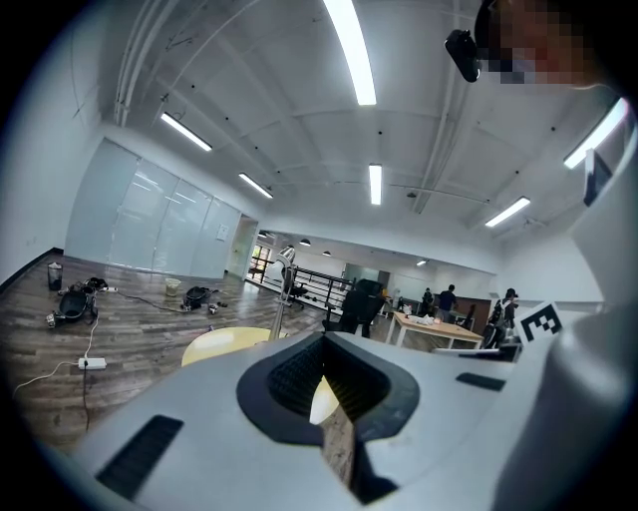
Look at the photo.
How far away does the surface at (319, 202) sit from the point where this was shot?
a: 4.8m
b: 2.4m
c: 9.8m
a
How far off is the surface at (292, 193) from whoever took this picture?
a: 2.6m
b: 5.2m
b
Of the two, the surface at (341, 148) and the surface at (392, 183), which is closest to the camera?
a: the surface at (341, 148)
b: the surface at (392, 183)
a
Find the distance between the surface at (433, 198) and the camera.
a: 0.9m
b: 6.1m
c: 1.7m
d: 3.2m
d
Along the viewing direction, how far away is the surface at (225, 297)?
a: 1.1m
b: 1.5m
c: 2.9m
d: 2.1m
c
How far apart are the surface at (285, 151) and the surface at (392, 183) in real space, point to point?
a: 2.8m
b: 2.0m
a
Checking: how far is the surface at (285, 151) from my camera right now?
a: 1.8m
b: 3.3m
b
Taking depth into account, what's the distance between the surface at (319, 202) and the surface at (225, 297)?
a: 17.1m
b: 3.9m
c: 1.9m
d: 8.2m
b
